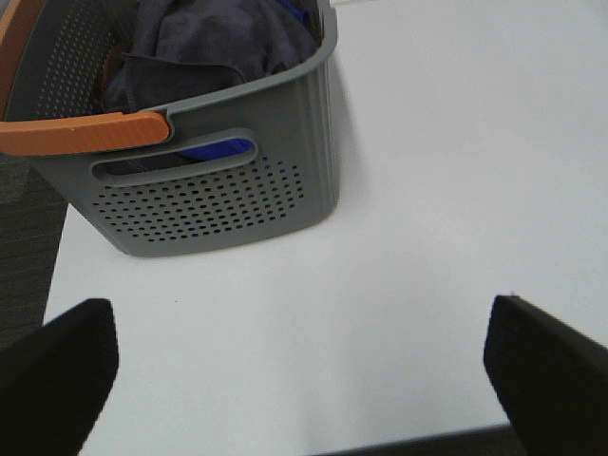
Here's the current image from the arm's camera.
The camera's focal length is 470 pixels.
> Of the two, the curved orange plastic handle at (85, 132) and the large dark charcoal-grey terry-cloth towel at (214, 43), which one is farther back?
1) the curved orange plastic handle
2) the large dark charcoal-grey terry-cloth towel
2
